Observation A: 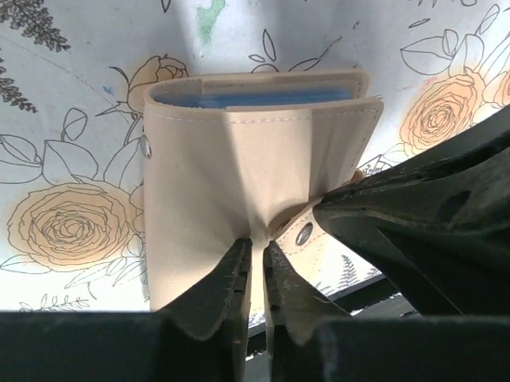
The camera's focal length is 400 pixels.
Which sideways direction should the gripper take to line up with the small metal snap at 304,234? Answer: Right
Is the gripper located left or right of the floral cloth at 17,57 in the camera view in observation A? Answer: Right
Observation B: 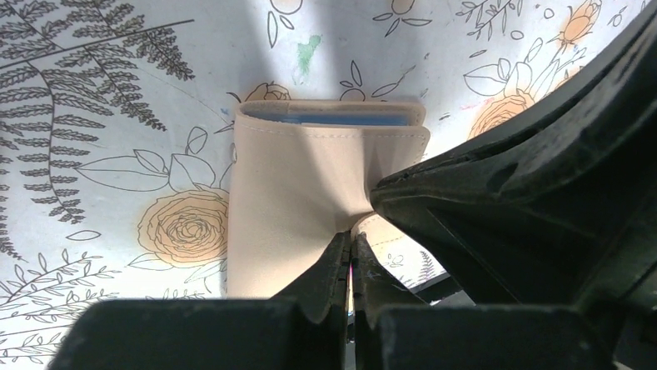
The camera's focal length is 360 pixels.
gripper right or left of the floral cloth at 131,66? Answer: Right
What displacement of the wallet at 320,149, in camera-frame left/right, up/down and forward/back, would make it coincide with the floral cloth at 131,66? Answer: Left 5.0 cm, up 2.0 cm and back 2.6 cm
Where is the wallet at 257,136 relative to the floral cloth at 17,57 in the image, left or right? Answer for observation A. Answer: Right
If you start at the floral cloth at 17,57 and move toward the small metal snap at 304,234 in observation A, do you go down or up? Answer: Down
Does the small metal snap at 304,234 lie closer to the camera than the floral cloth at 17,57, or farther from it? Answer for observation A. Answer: Farther
